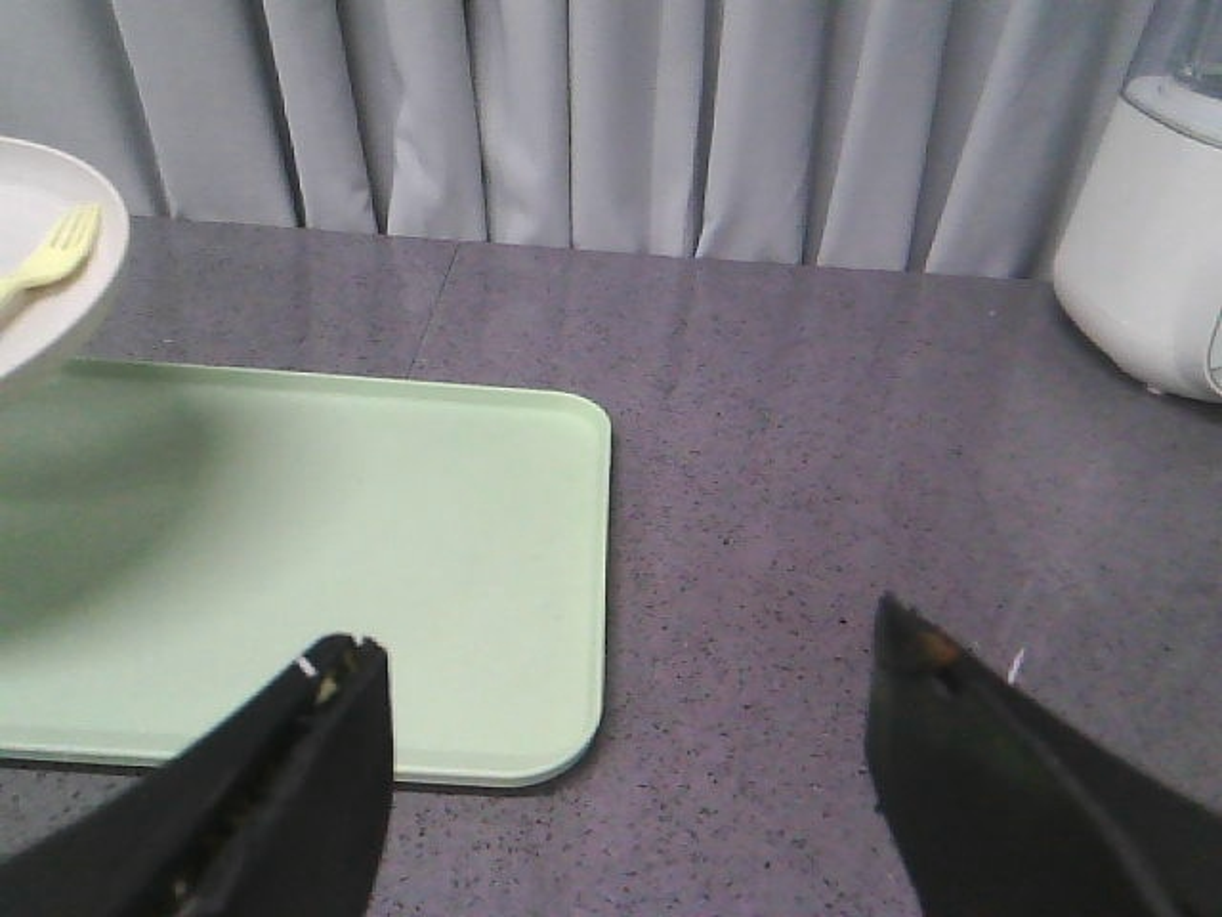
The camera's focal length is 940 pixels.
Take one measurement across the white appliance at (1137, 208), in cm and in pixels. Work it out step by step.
True size ≈ 23.1 cm
Endpoints: (1137, 56), (1137, 377)
Apparent size = 377 − 56 = 321 px
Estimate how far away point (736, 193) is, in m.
0.738
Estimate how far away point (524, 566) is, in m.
0.446
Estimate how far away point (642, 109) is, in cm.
71.3
